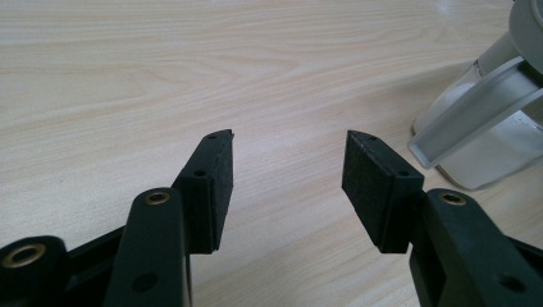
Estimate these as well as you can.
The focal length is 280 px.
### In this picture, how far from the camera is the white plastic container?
around 146 mm

